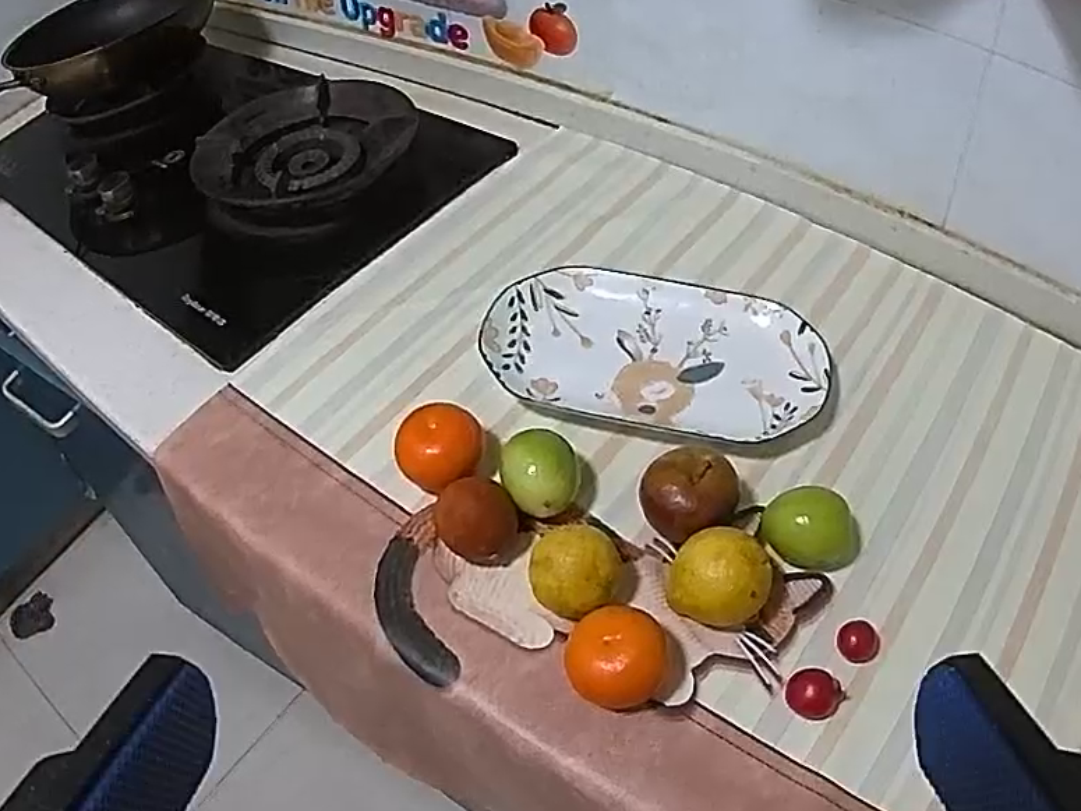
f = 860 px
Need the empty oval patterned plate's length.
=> About 28.3 cm
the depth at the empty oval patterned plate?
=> About 68.2 cm
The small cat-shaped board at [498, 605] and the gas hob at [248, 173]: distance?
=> About 56.3 cm
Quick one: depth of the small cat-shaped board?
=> About 55.3 cm
